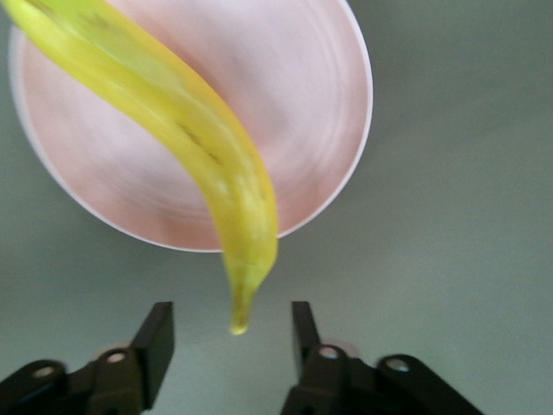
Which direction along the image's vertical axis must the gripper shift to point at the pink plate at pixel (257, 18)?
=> up
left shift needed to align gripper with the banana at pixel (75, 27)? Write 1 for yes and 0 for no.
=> 1
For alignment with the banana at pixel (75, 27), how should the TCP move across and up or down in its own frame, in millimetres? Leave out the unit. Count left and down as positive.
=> 66, -126
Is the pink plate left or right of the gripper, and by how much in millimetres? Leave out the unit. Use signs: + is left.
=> -12
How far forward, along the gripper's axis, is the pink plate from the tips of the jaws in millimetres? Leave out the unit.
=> 55
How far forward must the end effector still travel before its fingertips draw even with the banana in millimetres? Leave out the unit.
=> 11
